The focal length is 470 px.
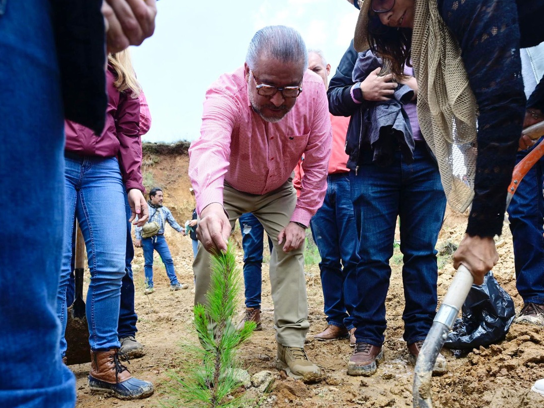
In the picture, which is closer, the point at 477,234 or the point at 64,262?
the point at 477,234

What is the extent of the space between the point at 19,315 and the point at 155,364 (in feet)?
8.56

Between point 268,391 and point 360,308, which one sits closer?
point 268,391

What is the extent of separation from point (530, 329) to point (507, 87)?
183cm

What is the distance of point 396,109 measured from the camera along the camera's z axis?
2567 millimetres

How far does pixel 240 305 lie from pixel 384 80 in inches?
128

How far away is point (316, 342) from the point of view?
11.2 ft

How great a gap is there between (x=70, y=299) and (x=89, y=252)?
59cm

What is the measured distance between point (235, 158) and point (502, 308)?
67.4 inches

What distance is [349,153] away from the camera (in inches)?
109

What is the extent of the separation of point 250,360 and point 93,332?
1.03m

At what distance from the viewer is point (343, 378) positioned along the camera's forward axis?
243 centimetres

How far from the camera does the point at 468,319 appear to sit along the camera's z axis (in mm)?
2588

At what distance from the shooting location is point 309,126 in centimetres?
276

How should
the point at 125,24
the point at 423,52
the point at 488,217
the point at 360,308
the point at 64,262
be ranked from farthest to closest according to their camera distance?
the point at 360,308 > the point at 64,262 > the point at 423,52 > the point at 488,217 > the point at 125,24

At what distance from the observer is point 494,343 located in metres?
2.55

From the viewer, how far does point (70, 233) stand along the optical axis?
212 centimetres

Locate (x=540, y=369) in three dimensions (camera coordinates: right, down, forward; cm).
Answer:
(120, 74, 205)

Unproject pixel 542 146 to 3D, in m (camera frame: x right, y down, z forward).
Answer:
(1.10, -0.23, 1.89)

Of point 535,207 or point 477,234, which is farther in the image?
point 535,207

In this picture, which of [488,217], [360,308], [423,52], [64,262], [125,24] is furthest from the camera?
[360,308]

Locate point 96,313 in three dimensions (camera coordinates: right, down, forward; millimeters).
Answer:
(-847, 529, 2252)

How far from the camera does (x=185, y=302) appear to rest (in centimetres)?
637
